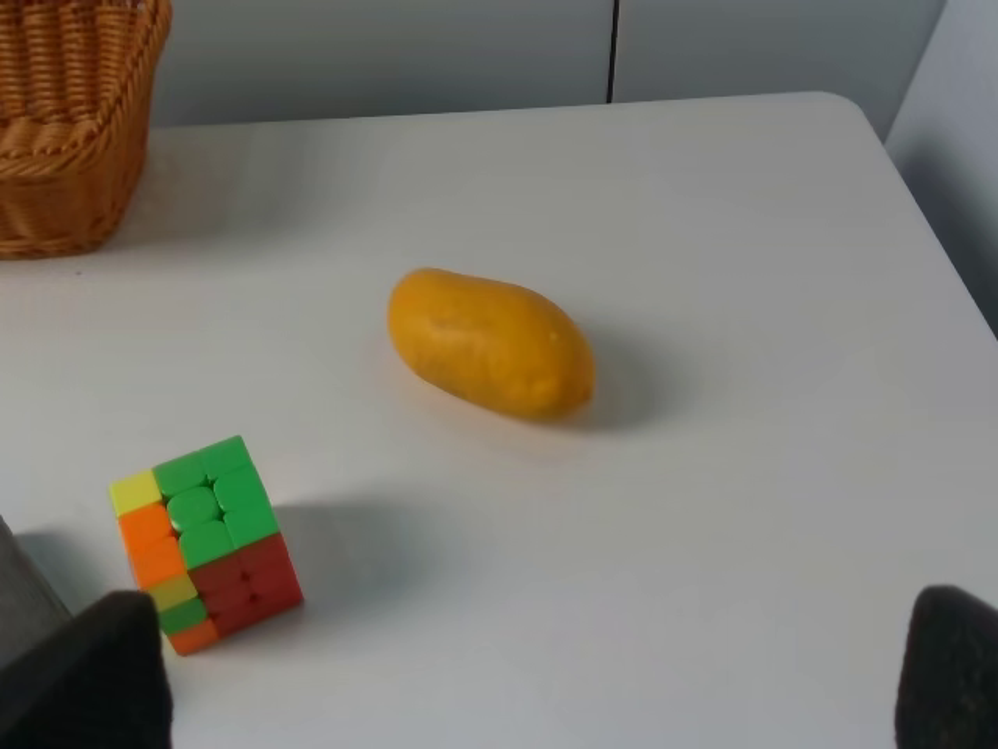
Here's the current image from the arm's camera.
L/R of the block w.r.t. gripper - Left.
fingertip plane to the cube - 20.7 centimetres.
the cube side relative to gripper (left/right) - Left.
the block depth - 38.3 centimetres.
